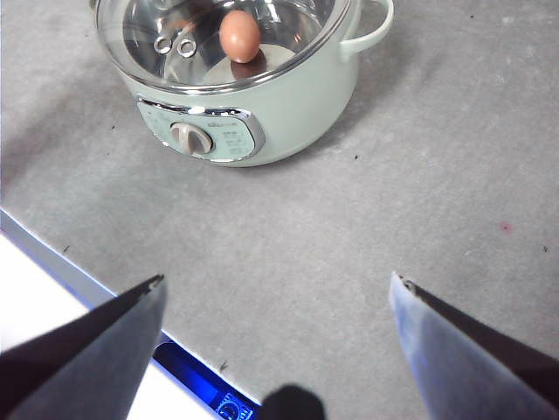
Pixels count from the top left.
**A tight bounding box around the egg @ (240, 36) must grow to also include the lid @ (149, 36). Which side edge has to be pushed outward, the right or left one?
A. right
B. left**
B

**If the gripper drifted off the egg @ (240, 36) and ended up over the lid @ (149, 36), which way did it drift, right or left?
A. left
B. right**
A

